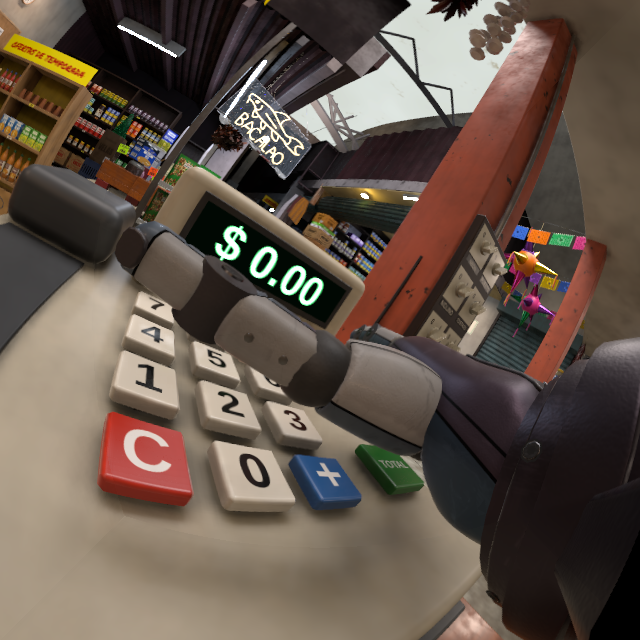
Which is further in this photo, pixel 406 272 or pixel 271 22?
pixel 271 22

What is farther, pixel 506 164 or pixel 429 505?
pixel 506 164

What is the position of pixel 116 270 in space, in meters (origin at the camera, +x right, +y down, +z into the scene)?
(-0.173, -0.042, 0.202)

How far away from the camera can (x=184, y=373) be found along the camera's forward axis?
148 millimetres

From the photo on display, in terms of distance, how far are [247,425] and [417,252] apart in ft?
1.982

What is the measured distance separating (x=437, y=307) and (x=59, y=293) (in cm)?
59.3

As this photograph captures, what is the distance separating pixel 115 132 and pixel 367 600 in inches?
184.76

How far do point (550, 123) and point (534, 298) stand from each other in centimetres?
399.6

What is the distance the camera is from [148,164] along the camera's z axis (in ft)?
8.910

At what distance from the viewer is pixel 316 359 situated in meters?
0.062

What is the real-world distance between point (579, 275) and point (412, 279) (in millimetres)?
2147

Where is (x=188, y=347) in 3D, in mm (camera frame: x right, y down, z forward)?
(-87, 18, 178)

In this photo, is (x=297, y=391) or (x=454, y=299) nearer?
(x=297, y=391)

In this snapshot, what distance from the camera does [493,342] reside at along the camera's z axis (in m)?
4.925

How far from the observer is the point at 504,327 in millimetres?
4854

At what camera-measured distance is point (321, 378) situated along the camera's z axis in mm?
61

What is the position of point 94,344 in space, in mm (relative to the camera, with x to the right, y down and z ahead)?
(-110, 12, 111)

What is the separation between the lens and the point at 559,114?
0.578 meters

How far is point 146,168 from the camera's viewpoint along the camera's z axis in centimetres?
308.2

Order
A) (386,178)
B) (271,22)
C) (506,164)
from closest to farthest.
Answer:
(506,164) < (271,22) < (386,178)

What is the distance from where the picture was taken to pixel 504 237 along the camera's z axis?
2.082 feet

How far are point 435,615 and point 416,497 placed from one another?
0.099m

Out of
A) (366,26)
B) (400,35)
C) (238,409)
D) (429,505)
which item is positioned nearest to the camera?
(238,409)
